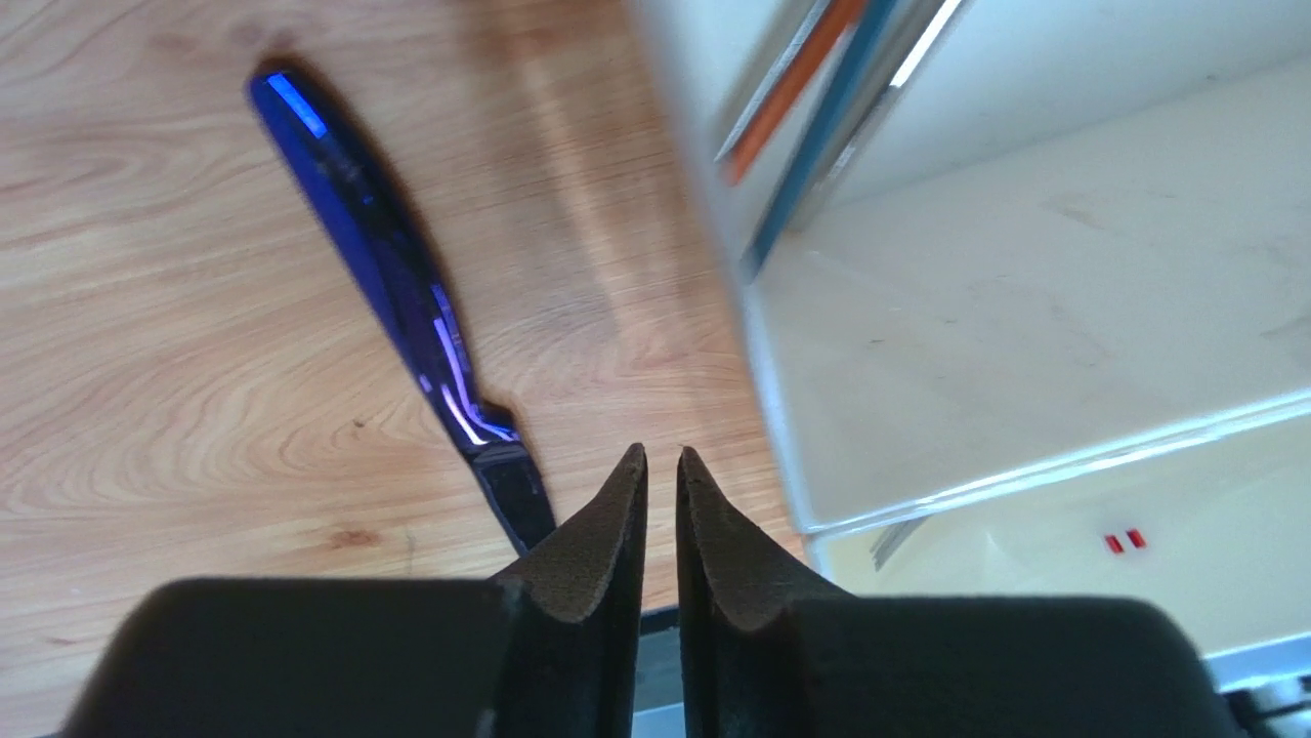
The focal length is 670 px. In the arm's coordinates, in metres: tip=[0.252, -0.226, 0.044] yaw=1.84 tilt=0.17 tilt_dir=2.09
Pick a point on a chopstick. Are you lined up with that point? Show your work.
Chopstick: pixel (749, 147)
Where the gripper would land: (639, 346)
Offset right in the image ≈ 0.023 m
Offset up in the image ≈ 0.056 m
Image right, in the arm's axes = (cos(yaw), sin(yaw)) = (cos(1.84), sin(1.84)) = (-0.266, 0.964)
Image up, in the arm's axes = (-sin(yaw), cos(yaw)) = (-0.964, -0.266)
Move = offset right × image right + offset up × image up = 0.023 × (-0.266, 0.964) + 0.056 × (-0.964, -0.266) = (-0.060, 0.007) m
New position = tip + move = (0.252, -0.226) + (-0.060, 0.007) = (0.192, -0.219) m
Distance to move = √((-0.060)² + 0.007²) = 0.060 m
Lined up (within 0.02 m)? 0.060 ≥ 0.02, so no
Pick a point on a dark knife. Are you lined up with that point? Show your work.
Dark knife: pixel (352, 196)
Where the gripper would land: (639, 346)
Offset right in the image ≈ -0.054 m
Offset up in the image ≈ 0.054 m
Image right, in the arm's axes = (cos(yaw), sin(yaw)) = (cos(1.84), sin(1.84)) = (-0.266, 0.964)
Image up, in the arm's axes = (-sin(yaw), cos(yaw)) = (-0.964, -0.266)
Move = offset right × image right + offset up × image up = -0.054 × (-0.266, 0.964) + 0.054 × (-0.964, -0.266) = (-0.038, -0.066) m
New position = tip + move = (0.252, -0.226) + (-0.038, -0.066) = (0.214, -0.292) m
Distance to move = √((-0.038)² + (-0.066)²) = 0.076 m
Lined up (within 0.02 m)? 0.076 ≥ 0.02, so no
